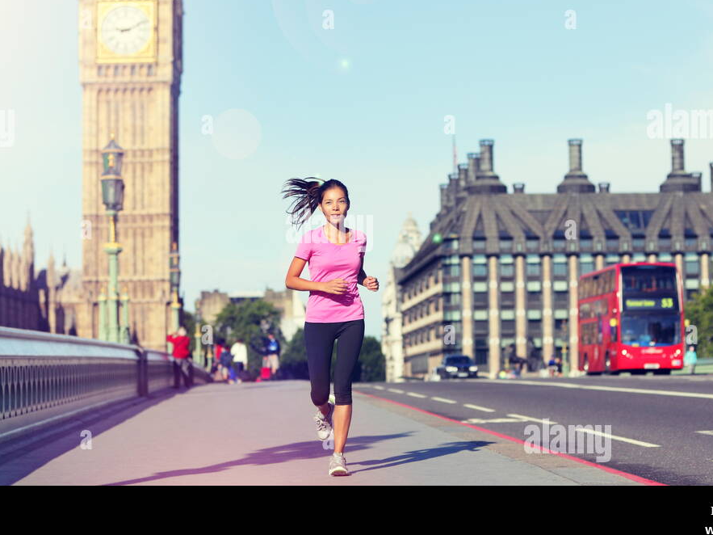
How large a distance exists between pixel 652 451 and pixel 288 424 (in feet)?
16.8

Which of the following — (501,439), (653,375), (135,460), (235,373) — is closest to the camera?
(135,460)

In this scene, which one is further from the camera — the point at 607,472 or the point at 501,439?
the point at 501,439

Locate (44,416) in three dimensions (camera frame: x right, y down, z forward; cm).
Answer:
(-328, 157, 1333)

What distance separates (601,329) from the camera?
41678 millimetres

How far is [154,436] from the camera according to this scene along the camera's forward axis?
12281 mm

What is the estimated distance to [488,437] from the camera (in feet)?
37.6

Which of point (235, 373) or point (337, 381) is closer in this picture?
point (337, 381)

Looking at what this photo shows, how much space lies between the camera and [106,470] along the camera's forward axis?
8.66m

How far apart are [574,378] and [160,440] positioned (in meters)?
22.3

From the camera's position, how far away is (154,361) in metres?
26.9

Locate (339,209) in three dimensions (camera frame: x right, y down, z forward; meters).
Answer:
(-0.11, -0.37, 8.25)

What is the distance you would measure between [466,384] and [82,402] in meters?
14.5

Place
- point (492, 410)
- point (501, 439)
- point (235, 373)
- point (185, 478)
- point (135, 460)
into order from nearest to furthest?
1. point (185, 478)
2. point (135, 460)
3. point (501, 439)
4. point (492, 410)
5. point (235, 373)

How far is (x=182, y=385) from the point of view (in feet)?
110

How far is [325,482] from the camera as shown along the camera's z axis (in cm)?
758

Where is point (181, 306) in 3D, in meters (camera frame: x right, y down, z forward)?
(-10.71, 2.39, 77.60)

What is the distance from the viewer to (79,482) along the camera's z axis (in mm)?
7875

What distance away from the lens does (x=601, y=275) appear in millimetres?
40706

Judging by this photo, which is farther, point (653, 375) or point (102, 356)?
point (653, 375)

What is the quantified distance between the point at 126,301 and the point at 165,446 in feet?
73.9
